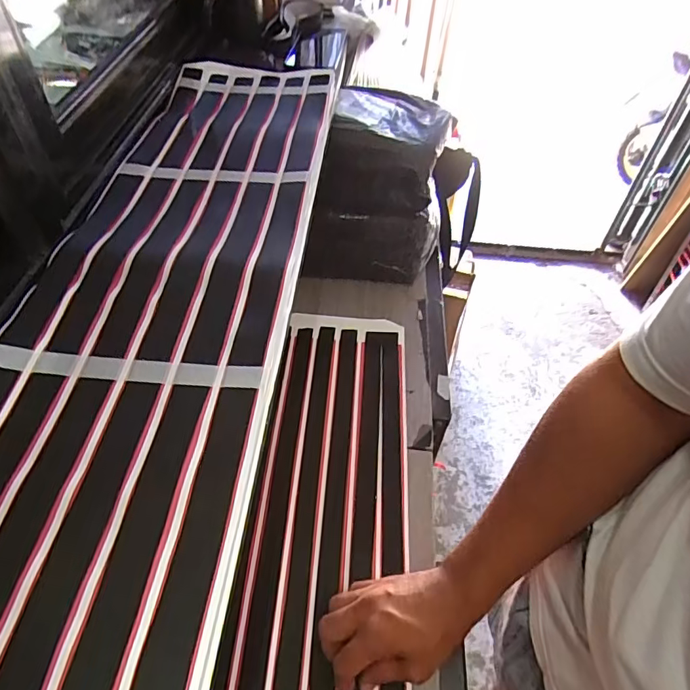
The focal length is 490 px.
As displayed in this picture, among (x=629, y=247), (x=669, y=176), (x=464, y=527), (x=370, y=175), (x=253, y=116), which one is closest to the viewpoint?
(x=253, y=116)

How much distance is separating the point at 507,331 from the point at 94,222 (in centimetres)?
163.2

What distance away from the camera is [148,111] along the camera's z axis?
2.351ft

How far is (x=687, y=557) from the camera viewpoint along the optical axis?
29.7 centimetres

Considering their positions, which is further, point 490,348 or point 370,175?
point 490,348

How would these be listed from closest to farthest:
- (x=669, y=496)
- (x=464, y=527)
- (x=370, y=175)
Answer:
(x=669, y=496) < (x=370, y=175) < (x=464, y=527)

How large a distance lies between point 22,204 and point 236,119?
311 millimetres

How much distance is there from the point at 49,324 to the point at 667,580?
0.48 metres

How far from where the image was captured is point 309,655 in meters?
0.51

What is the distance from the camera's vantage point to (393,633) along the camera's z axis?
0.44 m

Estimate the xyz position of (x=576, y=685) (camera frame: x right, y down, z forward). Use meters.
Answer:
(0.189, 0.278, 0.403)

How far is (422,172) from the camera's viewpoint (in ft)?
2.26

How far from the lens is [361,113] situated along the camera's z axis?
2.354 ft

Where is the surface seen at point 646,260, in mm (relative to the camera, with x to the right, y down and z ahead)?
(1126, -315, 1847)

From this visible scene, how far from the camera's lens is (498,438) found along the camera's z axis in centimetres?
159.0

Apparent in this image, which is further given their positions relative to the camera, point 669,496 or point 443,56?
point 443,56

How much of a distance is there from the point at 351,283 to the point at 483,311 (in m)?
1.14

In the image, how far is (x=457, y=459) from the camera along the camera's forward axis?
1535 millimetres

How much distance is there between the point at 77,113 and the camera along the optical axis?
735 mm

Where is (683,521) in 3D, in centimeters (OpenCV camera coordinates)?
(21.2, 11.1, 31.1)

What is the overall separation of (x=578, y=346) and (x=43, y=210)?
1.81 meters

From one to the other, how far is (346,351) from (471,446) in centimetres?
93.5

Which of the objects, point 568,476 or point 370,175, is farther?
point 370,175
